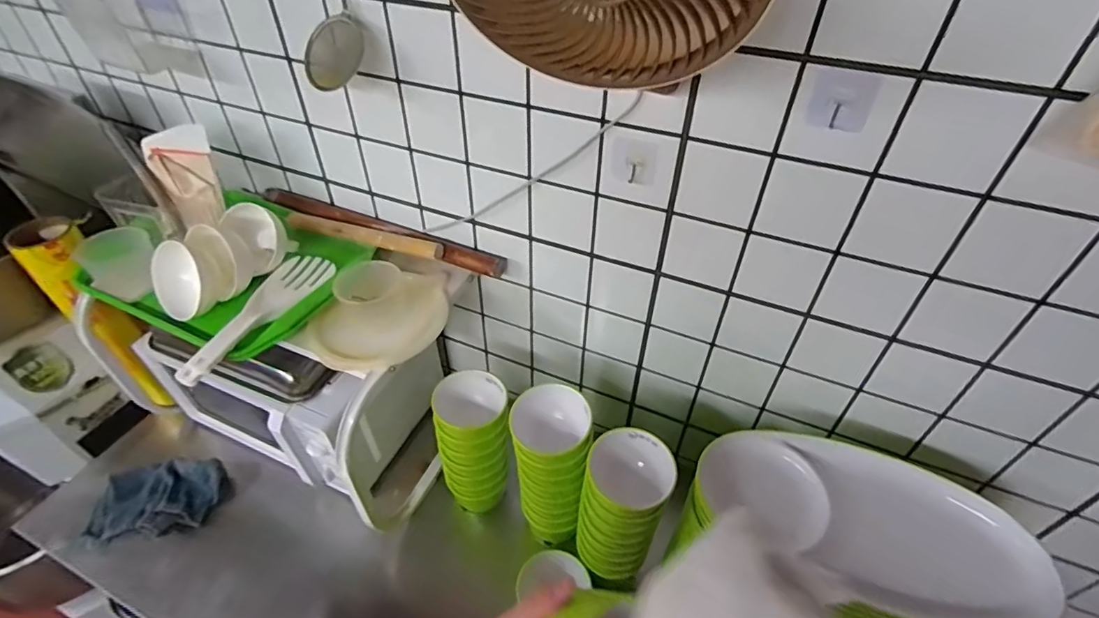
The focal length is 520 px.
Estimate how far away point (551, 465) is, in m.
0.74
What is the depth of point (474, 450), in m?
0.81
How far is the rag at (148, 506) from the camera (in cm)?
92.8
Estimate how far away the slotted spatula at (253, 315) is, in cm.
74.9
